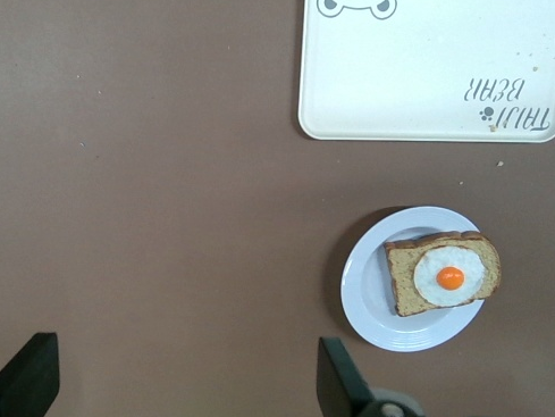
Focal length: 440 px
Query: Tell me if the egg slice is wider than 3.8 centimetres. Write 1 for yes and 0 for no.
Result: 1
Query: Any idea how far the bread located at (x=403, y=252) is from the cream bear-print tray located at (x=438, y=25)?
Result: 30.2 centimetres
Query: Please tell me the depth of the plate located at (x=368, y=300) as seen from the camera.
Result: 63.2 centimetres
